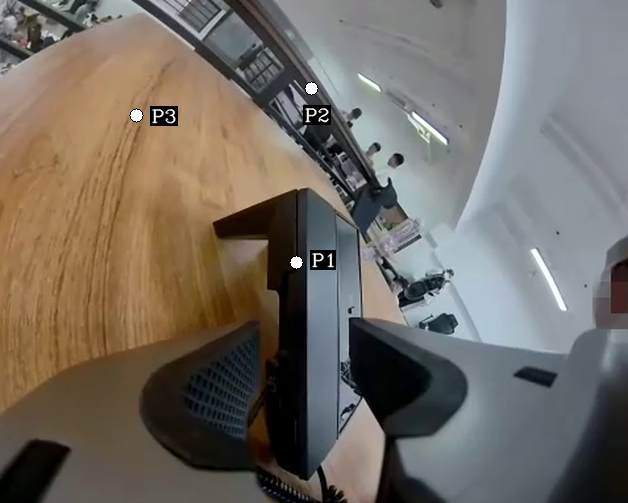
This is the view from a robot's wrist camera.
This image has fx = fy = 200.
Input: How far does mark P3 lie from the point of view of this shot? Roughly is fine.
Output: 125 mm.
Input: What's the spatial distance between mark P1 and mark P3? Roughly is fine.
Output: 211 mm.
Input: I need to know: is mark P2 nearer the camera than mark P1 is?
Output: No.
